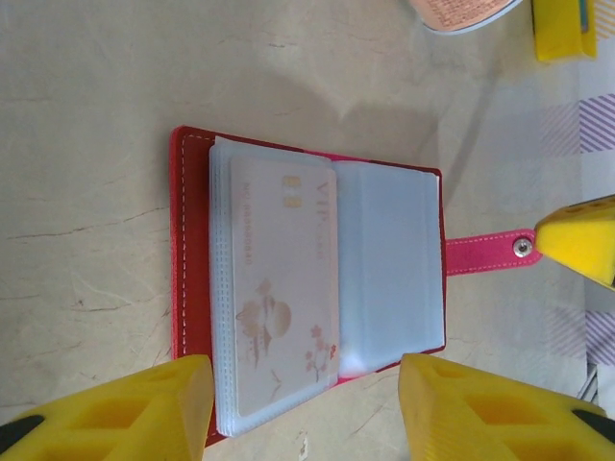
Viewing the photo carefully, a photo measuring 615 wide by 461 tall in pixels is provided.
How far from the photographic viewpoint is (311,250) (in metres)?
0.146

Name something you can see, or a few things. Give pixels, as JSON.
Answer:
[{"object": "clear sleeve", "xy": [389, 260]}]

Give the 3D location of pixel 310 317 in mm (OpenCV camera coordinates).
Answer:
(3, 33, 145)

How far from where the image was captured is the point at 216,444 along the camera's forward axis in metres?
0.130

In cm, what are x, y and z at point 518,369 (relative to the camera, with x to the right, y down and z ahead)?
(20.3, 12.9, 35.1)

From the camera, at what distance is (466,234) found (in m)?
0.275

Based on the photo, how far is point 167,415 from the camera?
64mm

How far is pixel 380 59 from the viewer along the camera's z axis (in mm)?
201

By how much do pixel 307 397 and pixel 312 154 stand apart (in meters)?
0.099

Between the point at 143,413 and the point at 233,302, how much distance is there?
5.7 cm

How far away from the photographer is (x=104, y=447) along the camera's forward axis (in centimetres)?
5.6

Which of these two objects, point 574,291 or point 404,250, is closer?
point 404,250

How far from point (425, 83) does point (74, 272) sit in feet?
0.717

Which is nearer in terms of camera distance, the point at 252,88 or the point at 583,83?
the point at 252,88

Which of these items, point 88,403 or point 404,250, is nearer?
point 88,403

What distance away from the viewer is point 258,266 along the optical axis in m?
0.128

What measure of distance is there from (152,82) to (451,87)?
0.214 metres

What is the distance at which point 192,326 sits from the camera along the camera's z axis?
11.7 centimetres
